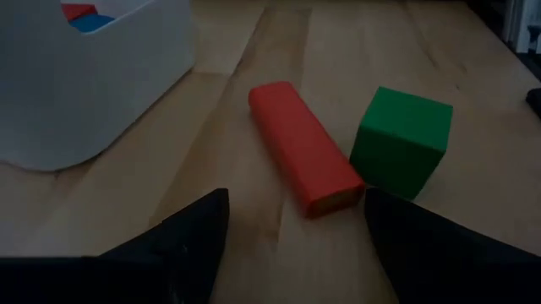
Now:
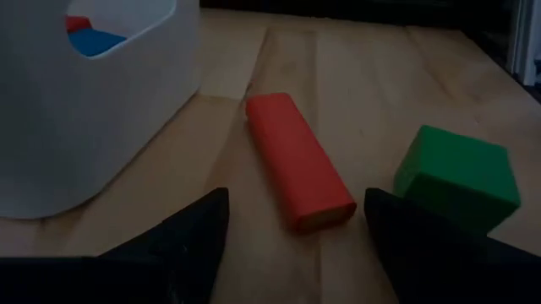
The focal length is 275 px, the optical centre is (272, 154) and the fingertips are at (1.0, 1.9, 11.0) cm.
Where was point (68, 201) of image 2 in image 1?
[75, 157]
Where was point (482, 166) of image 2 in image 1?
[423, 121]
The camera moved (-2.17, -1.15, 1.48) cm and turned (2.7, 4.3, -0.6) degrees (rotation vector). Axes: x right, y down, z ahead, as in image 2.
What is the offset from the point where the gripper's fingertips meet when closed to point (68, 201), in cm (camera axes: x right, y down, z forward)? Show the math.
In image 1: (75, 157)
Lens distortion: small
Corrected for the turn = (75, 157) rotated by (-2.7, -4.3, 0.6) degrees = (42, 168)
Shift in y = 168 - 201 = -33 px
Pixels from centre = 168 - 154 = 14 px
Depth = (focal length × move down - pixels from centre × move ahead) / shift = (275 × (-1.15) - 14 × 1.48) / (-33) = (-316.25 - 20.72) / (-33) = -336.97 / (-33) = 10.2 cm
Right of the camera = (x - centre x) × depth / focal length = (68 - 272) × 10.2 / 275 = -7.6 cm
Down from the camera = (y - centre y) × depth / focal length = (201 - 154) × 10.2 / 275 = 1.7 cm
Offset = (right, down, depth) - fingertips = (-7.6, 1.7, 10.2) - (1.0, 1.9, 11.0) = (-8.6, -0.2, -0.8) cm
Would closing now pinch that exact spot? no
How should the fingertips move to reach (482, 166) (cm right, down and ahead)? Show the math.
In image 1: (423, 121)
Lens distortion: small
Corrected for the turn = (423, 121) rotated by (-2.7, -4.3, 0.6) degrees = (397, 136)
Shift in x = 397 - 482 = -85 px
Pixels from centre = 397 - 272 = 125 px
Depth = (focal length × move right - pixels from centre × move ahead) / shift = (275 × (-2.17) - 125 × 1.48) / (-85) = (-596.75 - 185) / (-85) = -781.75 / (-85) = 9.2 cm
Right of the camera = (x - centre x) × depth / focal length = (482 - 272) × 9.2 / 275 = 7.0 cm
Down from the camera = (y - centre y) × depth / focal length = (166 - 154) × 9.2 / 275 = 0.4 cm
Offset = (right, down, depth) - fingertips = (7.0, 0.4, 9.2) - (1.0, 1.9, 11.0) = (6.0, -1.5, -1.8) cm
Would closing now pinch that exact spot? no
